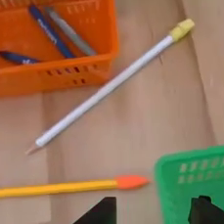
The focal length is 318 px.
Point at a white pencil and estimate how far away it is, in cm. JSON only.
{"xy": [110, 86], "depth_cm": 26.9}
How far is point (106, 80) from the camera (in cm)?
27.4
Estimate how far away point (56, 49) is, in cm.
28.5
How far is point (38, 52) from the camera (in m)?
0.286
